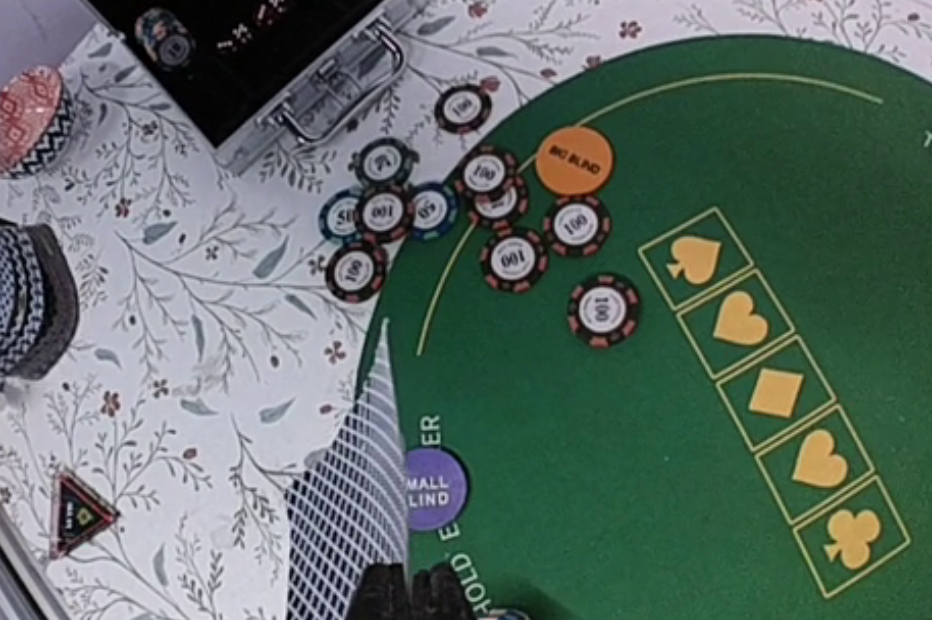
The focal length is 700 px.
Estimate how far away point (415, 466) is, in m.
0.372
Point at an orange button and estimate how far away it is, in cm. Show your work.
Pixel: (576, 158)
Endpoints: (537, 161), (614, 161)
Span in the image = 614 - 537 = 77 px
Actual span ≈ 4.9 cm
Depth = focal length · actual span / span in the image = 700 · 4.9 / 77 = 44.5 cm
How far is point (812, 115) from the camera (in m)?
0.384
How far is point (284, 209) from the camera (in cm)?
48.2
